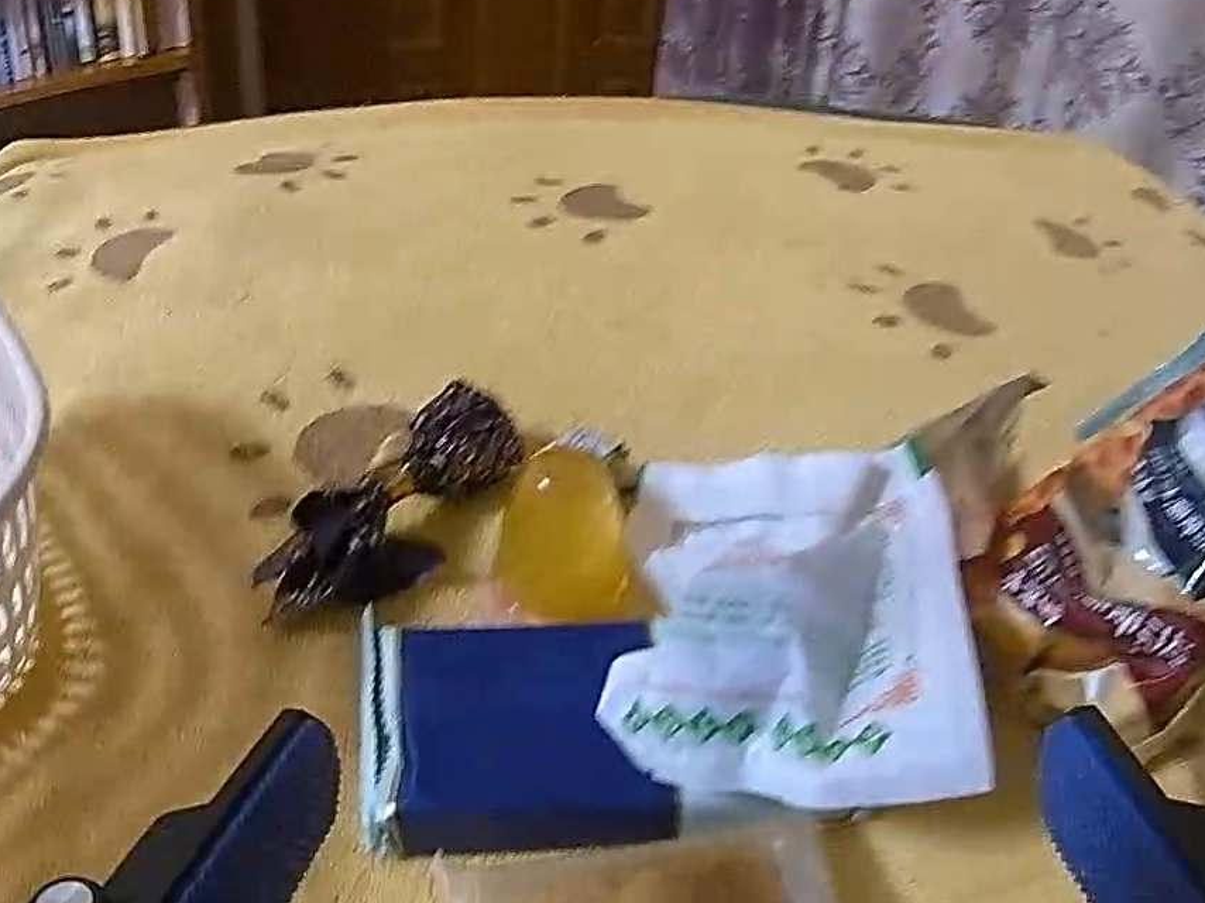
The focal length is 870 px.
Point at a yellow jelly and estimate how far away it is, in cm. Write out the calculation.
Location: (566, 532)
Opposite edges: (500, 534), (622, 534)
Size in the image = 622 - 500 = 122 px
Real size ≈ 3.0 cm
Distance from the camera = focal length · real size / size in the image = 870 · 3.0 / 122 = 21.4 cm
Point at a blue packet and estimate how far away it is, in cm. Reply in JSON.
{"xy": [510, 737], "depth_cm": 17.9}
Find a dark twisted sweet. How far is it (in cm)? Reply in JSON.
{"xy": [353, 548], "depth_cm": 20.7}
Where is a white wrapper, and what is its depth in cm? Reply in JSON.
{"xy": [806, 652], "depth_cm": 15.9}
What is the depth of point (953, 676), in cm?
15.1
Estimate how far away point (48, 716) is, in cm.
17.0
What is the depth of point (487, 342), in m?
0.307
